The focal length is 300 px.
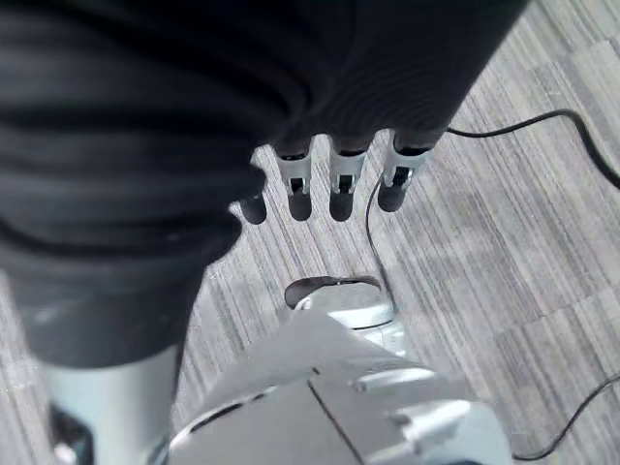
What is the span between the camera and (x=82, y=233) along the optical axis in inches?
2.13

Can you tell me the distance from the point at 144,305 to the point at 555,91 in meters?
0.879

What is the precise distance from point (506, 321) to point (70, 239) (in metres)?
0.725

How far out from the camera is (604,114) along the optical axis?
24.04 inches

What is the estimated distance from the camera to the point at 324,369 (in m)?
0.158

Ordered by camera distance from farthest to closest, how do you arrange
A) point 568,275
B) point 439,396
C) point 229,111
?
1. point 568,275
2. point 439,396
3. point 229,111

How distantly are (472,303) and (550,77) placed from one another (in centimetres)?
50.6

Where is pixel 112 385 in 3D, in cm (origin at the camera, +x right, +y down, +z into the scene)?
(-3.8, 2.9, 6.5)

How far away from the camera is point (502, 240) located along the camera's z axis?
61.0 cm

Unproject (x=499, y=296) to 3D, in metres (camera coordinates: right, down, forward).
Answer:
(0.403, 0.095, 0.604)

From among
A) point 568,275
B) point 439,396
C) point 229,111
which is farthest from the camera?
point 568,275

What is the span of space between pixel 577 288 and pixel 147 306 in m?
0.789

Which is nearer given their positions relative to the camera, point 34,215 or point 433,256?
point 34,215

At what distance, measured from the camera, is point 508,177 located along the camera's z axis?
0.622 m

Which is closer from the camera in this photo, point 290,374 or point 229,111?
point 229,111

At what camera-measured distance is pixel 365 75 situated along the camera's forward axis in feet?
0.219

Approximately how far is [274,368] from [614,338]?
0.751m

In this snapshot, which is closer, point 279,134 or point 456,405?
point 279,134

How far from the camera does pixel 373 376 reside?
14.4 centimetres

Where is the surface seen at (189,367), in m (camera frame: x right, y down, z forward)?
(-0.217, 0.246, 0.632)

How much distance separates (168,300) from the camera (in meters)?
0.065

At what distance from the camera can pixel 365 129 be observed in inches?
3.63

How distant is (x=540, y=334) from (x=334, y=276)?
0.416m
